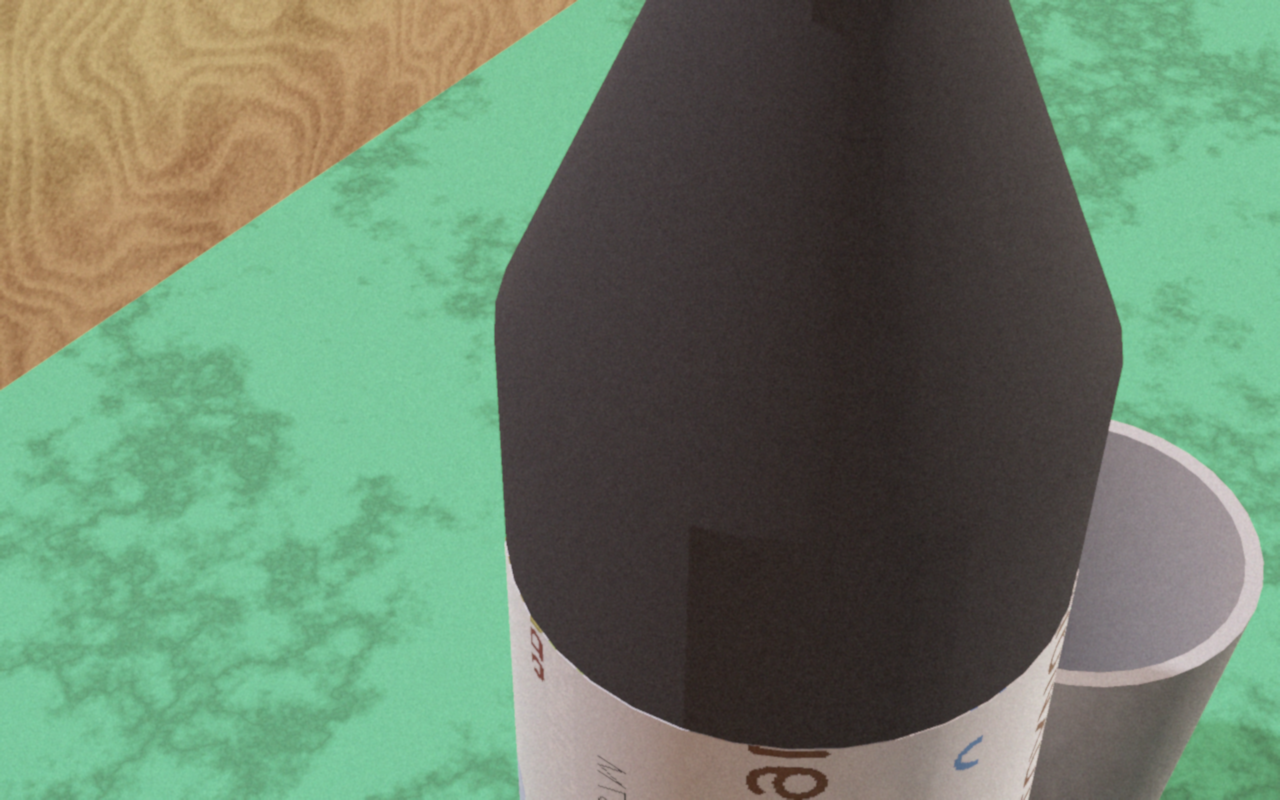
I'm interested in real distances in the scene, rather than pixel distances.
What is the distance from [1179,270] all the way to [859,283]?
0.36 meters

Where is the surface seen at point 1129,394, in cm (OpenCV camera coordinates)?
(12.3, -0.1, 51.3)

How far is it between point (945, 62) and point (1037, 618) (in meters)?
0.07

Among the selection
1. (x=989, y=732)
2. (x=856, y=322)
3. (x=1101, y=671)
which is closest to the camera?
(x=856, y=322)

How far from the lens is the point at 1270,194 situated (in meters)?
0.57

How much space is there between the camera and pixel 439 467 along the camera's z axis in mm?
492

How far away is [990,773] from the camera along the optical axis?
262 millimetres

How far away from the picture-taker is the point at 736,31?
0.671 feet

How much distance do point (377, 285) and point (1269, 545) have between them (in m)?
0.24

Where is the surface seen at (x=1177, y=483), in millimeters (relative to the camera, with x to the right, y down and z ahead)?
(98, 15, 369)

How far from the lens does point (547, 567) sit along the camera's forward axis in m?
0.25

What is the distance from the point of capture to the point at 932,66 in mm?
204

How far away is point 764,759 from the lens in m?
0.24

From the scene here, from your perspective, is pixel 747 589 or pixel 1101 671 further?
pixel 1101 671

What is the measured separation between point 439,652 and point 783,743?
21.6 centimetres

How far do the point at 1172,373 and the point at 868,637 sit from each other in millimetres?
311

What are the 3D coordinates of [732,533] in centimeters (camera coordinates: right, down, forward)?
(1.0, 1.4, 22.0)

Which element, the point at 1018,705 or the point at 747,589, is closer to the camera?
the point at 747,589

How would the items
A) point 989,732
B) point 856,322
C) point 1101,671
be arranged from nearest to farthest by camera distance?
1. point 856,322
2. point 989,732
3. point 1101,671

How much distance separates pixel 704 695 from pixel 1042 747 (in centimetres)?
12.3

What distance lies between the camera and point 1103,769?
1.145 ft

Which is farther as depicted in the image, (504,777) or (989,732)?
(504,777)

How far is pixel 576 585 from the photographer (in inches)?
9.51
